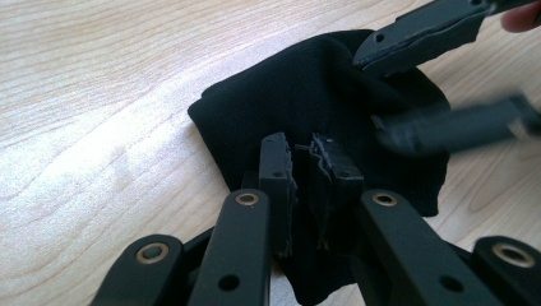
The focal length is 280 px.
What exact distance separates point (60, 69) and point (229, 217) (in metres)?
0.089

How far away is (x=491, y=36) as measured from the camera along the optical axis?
187mm

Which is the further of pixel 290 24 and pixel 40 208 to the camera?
pixel 290 24

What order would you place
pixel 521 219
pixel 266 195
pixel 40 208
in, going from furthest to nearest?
pixel 521 219, pixel 40 208, pixel 266 195

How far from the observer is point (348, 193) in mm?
71

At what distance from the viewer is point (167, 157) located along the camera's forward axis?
0.351ft

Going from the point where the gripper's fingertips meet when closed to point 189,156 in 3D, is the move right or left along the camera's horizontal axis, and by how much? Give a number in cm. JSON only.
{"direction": "left", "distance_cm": 4.2}

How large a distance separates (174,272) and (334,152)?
5.3 cm

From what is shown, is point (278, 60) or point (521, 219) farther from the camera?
point (521, 219)

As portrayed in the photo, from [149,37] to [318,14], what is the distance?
84 mm

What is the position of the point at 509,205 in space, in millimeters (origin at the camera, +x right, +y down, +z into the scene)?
(143, 32, 164)

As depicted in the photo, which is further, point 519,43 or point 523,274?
point 519,43

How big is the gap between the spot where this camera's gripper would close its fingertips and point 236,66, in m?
0.053

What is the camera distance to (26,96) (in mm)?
96

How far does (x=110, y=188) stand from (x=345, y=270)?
3.40 inches

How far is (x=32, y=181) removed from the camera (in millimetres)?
92

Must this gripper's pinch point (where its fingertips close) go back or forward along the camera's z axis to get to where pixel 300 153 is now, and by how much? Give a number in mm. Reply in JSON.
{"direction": "back", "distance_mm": 19}

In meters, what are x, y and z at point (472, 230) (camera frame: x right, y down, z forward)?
(0.111, 0.042, 0.151)

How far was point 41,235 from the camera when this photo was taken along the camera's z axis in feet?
0.296

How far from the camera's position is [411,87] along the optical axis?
0.359ft

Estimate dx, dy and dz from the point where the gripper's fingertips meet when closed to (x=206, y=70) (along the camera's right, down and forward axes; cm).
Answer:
(-3.7, -4.3, 0.5)

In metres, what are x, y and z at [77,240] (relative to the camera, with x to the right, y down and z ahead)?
(-0.066, 0.030, 0.093)

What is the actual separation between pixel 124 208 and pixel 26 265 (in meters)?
0.032

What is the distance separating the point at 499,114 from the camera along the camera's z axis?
82mm

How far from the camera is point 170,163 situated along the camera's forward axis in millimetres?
107

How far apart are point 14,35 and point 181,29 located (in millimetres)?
58

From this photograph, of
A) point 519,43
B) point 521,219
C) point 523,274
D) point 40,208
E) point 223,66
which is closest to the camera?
point 523,274
